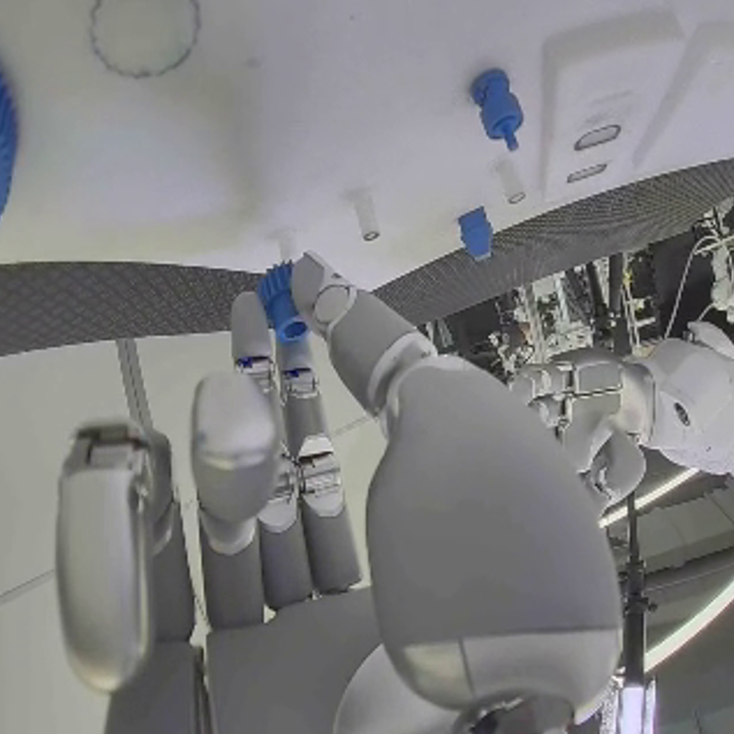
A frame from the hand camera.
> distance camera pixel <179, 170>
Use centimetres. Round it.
roughly 9 cm
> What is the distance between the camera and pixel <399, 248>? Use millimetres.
roughly 228 mm
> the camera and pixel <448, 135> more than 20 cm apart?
no
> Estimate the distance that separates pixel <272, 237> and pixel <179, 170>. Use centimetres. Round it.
roughly 7 cm
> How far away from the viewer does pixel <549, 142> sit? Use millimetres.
roughly 117 mm
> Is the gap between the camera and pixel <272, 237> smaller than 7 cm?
no
